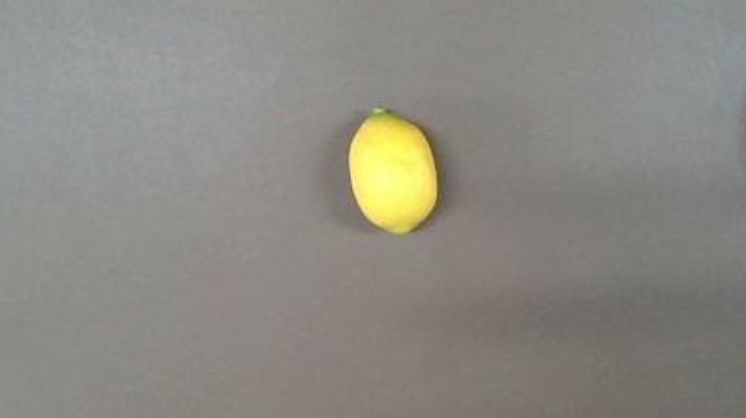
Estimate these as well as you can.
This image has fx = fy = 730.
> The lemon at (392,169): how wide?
Approx. 6.0 cm
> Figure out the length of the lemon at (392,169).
Approx. 8.5 cm
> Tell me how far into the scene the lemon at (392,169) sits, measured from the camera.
Approx. 51.0 cm
